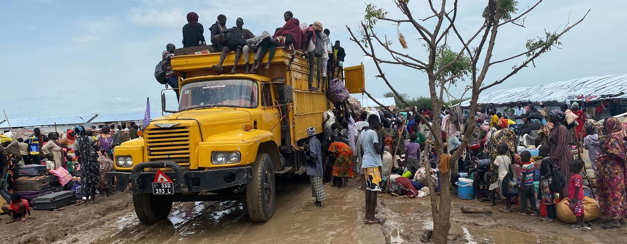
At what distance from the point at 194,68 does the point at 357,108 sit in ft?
22.5

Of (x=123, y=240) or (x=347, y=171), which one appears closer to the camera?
(x=123, y=240)

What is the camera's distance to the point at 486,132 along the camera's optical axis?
11125 millimetres

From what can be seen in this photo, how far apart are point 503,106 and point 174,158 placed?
23.4 meters

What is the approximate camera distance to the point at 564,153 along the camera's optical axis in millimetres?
6734

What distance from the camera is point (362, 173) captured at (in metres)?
6.52

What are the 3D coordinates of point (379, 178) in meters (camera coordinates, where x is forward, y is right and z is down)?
(6.23, 0.95, 0.81)

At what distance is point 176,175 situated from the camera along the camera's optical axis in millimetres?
5766

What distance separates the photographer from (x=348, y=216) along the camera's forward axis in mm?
6887

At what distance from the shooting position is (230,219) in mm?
7305

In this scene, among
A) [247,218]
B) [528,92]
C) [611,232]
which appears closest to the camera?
[611,232]

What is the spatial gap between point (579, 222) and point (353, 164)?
427 cm

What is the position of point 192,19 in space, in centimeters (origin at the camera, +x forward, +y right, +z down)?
(936, -263, -221)

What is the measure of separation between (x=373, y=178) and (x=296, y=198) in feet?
9.36

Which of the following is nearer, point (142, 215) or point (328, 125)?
point (142, 215)

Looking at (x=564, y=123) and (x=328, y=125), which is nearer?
(x=564, y=123)

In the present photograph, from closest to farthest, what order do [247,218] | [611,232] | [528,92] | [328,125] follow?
[611,232] < [247,218] < [328,125] < [528,92]

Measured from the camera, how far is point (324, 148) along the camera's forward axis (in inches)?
390

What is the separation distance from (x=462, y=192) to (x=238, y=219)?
4.32 m

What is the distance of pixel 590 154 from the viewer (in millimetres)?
8281

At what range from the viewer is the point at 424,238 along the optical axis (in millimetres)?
5543

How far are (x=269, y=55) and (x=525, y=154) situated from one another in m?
4.72

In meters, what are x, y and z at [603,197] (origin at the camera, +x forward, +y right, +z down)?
(6.42, 4.32, 1.12)
